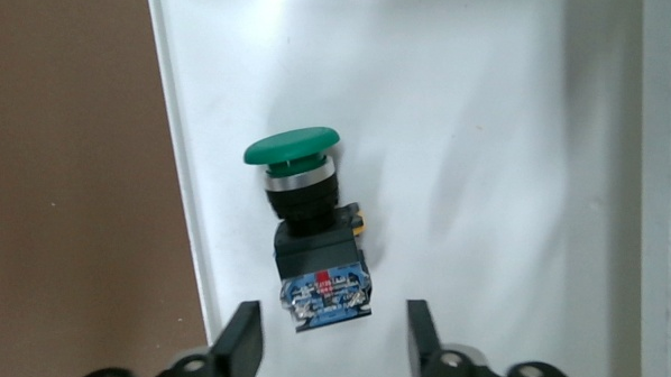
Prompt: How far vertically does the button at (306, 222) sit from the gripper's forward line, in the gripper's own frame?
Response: Move 2.0 centimeters up.

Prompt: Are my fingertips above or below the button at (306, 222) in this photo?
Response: In the photo, the fingertips are below the button at (306, 222).

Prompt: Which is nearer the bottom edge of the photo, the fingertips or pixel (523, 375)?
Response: Pixel (523, 375) is closer to the bottom edge than the fingertips.

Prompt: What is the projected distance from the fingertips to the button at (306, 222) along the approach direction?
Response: 6.9 centimeters forward.

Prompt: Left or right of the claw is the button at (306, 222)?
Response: Left, no doubt.

